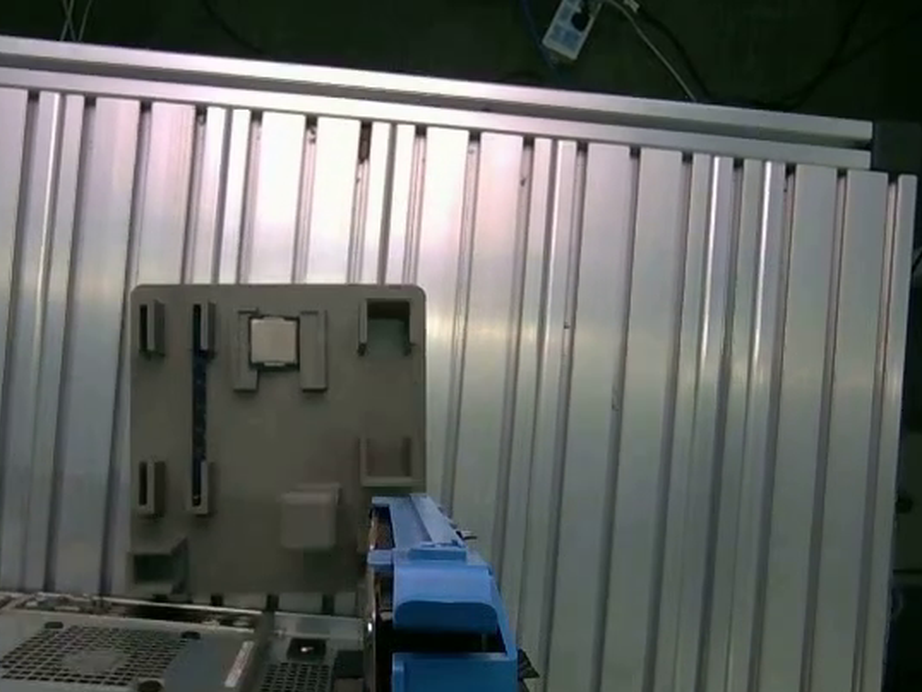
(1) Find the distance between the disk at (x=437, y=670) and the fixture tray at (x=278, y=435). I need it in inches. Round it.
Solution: approximately 15 inches
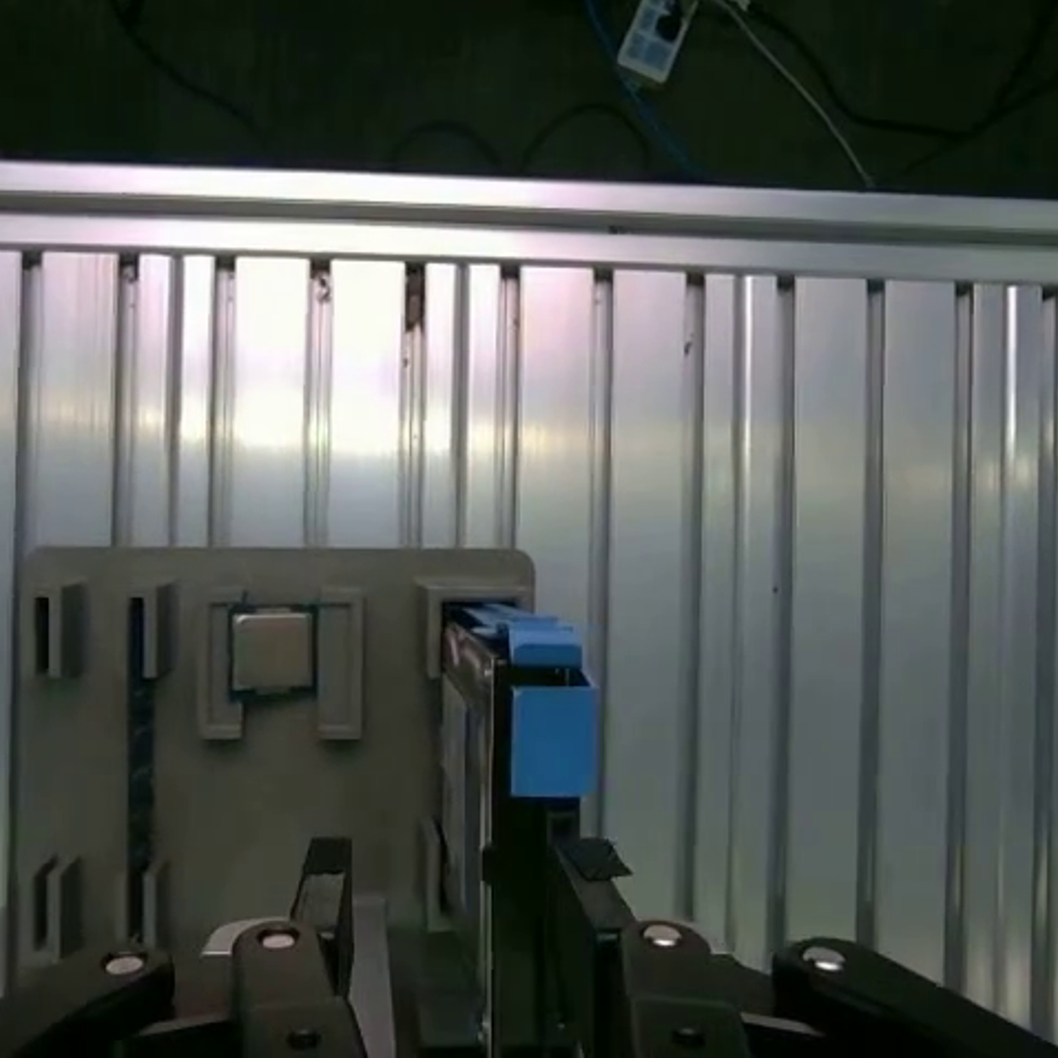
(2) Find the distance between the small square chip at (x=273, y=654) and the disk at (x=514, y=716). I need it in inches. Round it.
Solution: approximately 6 inches
